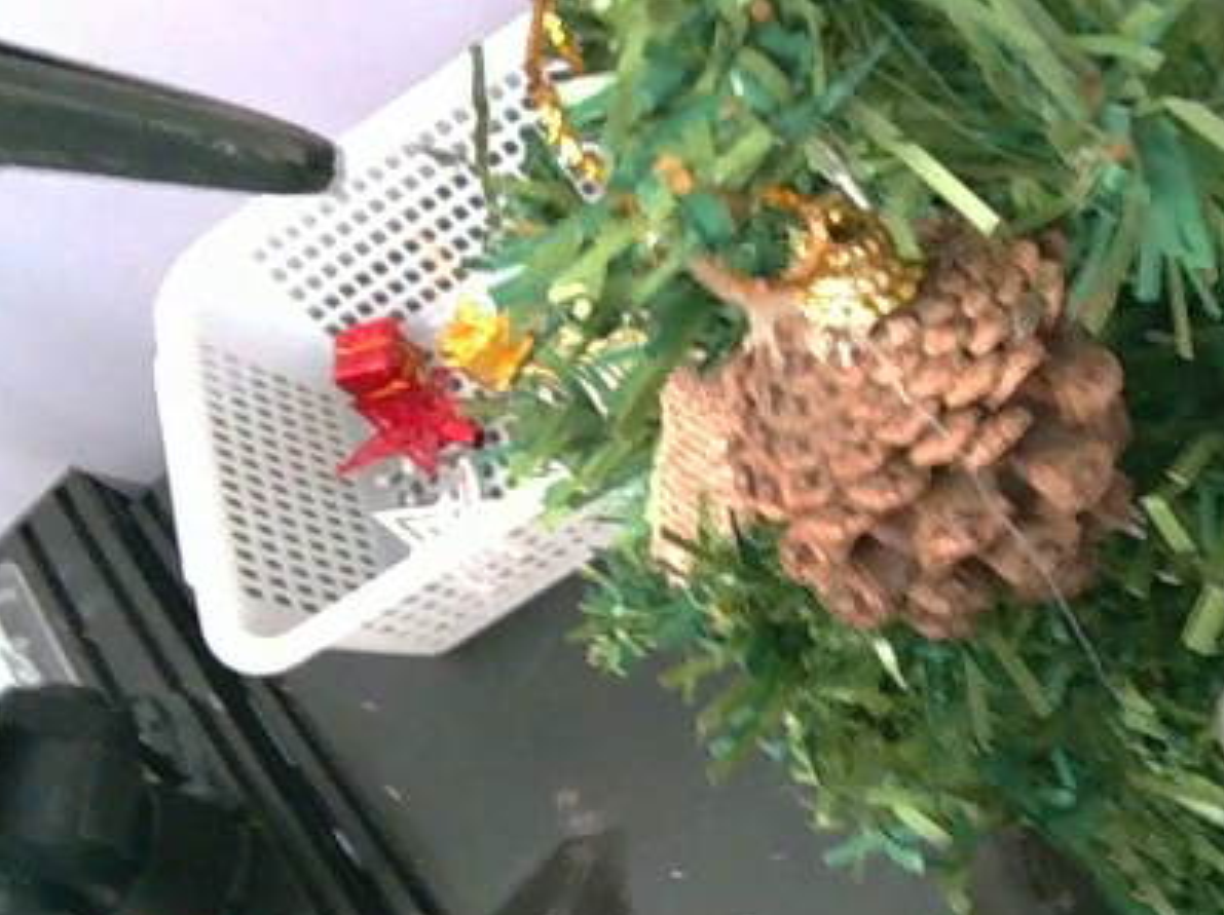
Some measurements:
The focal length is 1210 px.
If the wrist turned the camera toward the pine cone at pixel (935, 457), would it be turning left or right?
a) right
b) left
a)
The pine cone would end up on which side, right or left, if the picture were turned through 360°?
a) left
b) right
b)
